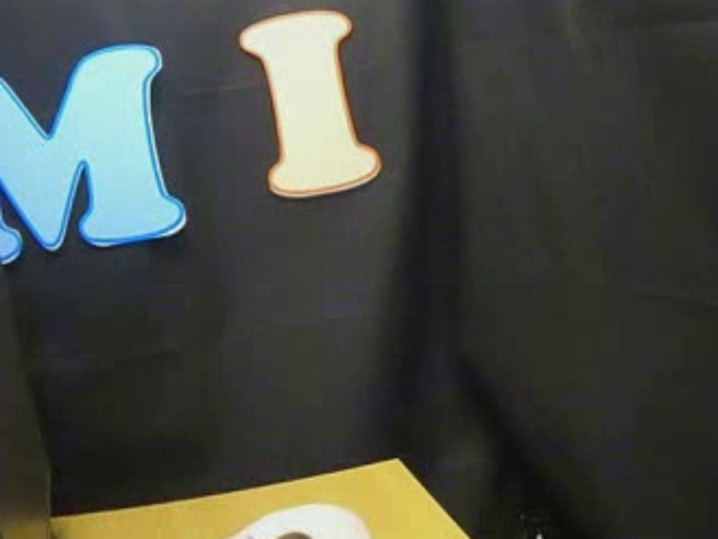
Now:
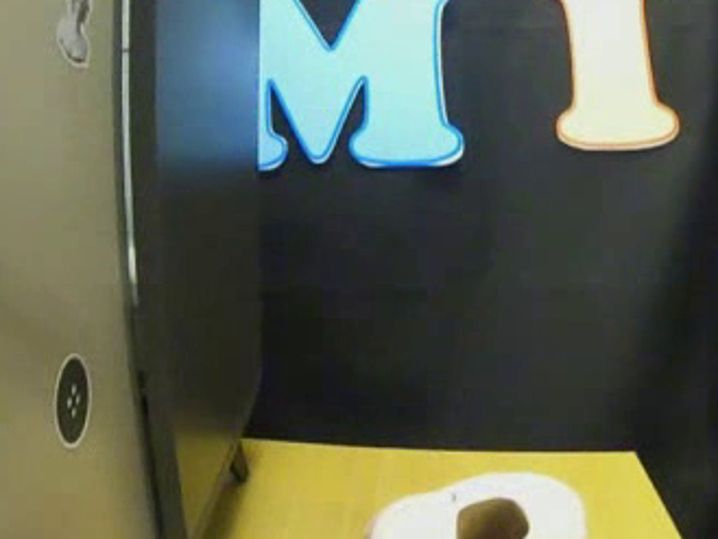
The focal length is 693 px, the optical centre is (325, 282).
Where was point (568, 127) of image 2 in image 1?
[279, 179]
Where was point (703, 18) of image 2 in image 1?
[396, 56]
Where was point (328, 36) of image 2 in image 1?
[45, 124]
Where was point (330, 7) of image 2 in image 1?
[44, 95]
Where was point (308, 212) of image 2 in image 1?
[52, 297]
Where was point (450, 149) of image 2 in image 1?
[174, 219]
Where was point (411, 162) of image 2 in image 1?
[139, 236]
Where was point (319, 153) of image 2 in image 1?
[52, 240]
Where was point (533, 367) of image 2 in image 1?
[287, 400]
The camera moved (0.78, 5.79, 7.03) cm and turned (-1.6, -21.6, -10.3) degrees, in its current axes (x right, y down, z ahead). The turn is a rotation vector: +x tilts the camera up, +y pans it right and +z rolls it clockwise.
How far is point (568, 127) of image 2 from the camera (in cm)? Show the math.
Same point in image 1: (279, 179)
Lens distortion: too large to triangulate
Estimated depth: about 80.5 cm
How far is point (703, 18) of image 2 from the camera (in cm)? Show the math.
Same point in image 1: (396, 56)
Lens distortion: too large to triangulate
Estimated depth: about 76.7 cm
